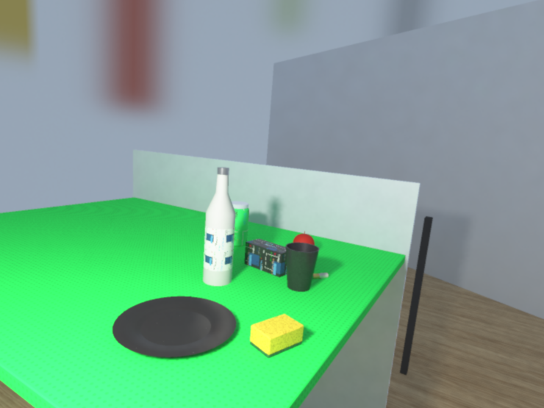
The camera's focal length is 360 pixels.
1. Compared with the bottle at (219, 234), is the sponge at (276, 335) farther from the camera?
no
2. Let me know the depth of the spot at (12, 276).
88.1 centimeters
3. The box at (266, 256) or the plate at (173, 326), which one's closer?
the plate
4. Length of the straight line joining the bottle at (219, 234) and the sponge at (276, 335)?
33.6 centimeters
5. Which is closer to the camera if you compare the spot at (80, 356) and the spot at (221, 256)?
the spot at (80, 356)
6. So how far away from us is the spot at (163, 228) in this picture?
142.4 centimeters
